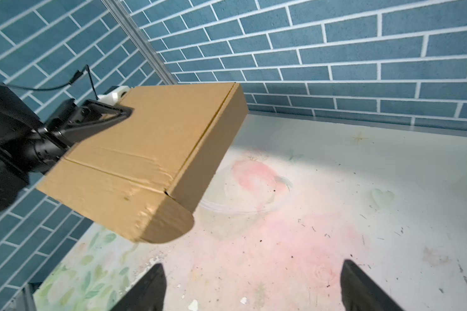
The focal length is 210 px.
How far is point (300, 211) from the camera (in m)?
0.418
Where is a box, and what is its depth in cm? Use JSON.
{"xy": [134, 177], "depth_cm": 20.6}
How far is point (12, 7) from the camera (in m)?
0.529
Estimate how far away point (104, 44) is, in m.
0.677
